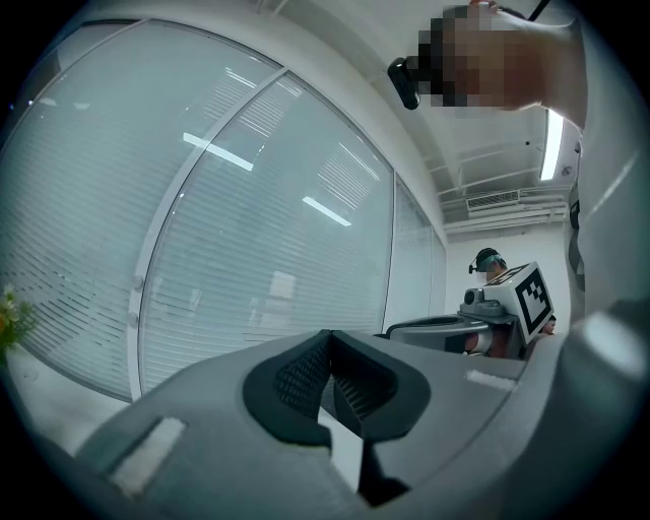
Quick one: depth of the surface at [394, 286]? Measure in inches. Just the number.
39.1
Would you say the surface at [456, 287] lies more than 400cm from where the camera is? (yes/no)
No
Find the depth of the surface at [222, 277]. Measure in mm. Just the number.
396
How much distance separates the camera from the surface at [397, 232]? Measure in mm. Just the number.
1083
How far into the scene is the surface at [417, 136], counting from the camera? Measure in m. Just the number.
1.669
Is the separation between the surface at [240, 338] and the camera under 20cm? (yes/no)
No
